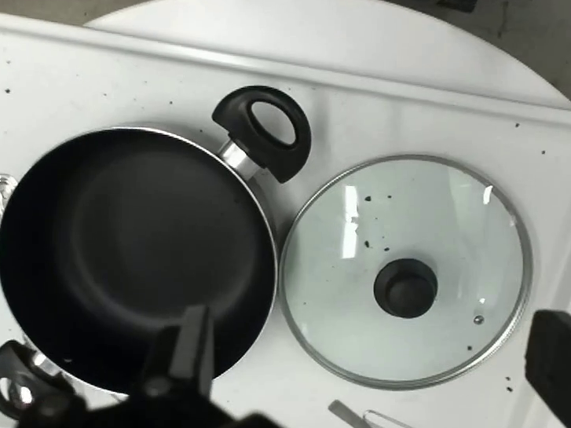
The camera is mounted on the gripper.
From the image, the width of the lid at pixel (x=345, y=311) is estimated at 0.249 meters.
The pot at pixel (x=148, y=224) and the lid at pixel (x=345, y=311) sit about 0.226 meters from each other.
